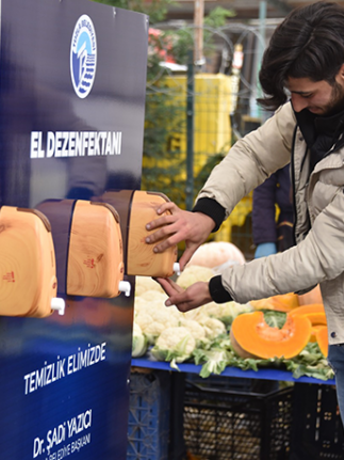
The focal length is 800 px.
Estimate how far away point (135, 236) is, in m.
2.557
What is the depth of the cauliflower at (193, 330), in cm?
400.4
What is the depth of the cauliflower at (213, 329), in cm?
420.5
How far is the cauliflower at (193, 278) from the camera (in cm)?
506.2
